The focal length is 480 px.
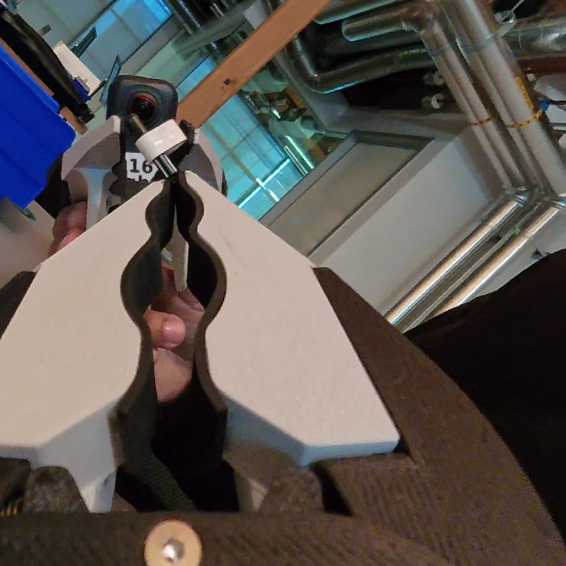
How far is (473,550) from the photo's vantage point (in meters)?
0.064

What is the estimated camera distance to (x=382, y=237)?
3270 mm

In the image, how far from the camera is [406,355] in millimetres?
86

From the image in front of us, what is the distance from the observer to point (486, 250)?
3251mm

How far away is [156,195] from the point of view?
11.5 centimetres

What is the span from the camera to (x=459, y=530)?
65 millimetres

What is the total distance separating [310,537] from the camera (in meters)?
0.057

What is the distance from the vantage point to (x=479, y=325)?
34.4 cm
